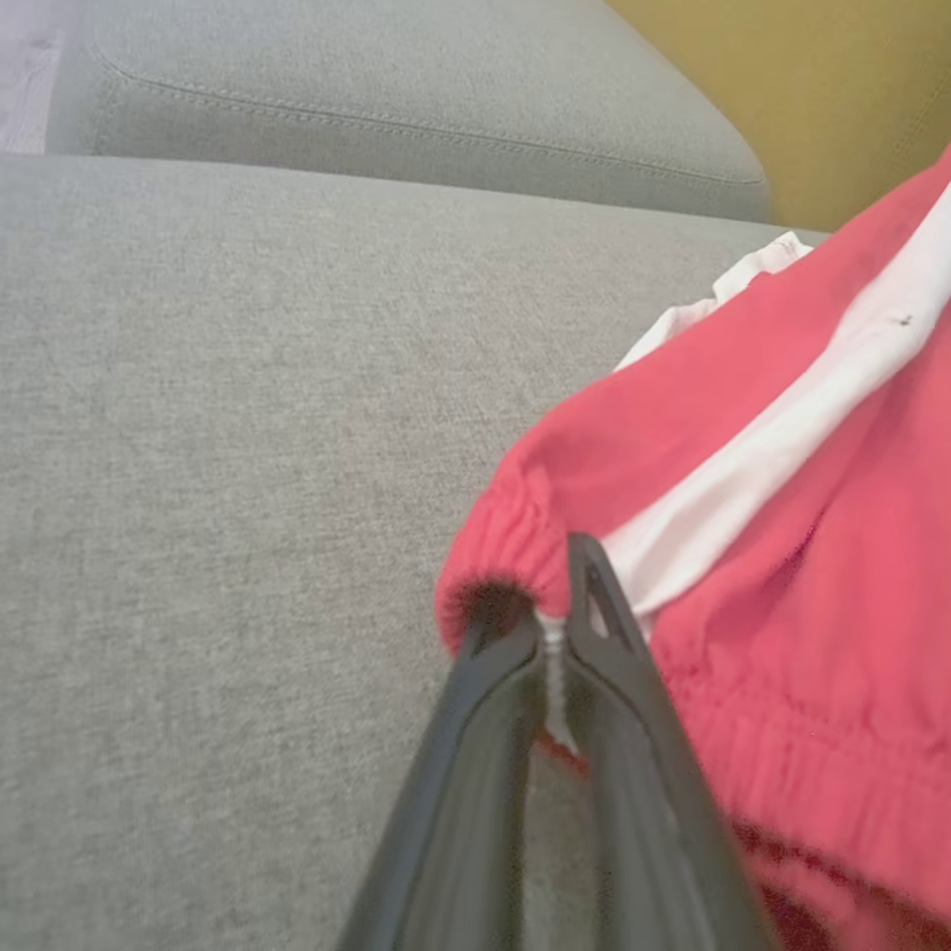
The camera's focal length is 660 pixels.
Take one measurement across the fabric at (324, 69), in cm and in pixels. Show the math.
Real size ≈ 50.3 cm
Opposite edges: (69, 44), (712, 107)
Apparent size = sqrt((712 - 69)^2 + (107 - 44)^2) = 646 px
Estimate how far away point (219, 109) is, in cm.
38.9
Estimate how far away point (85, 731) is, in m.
0.11
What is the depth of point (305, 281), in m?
0.21
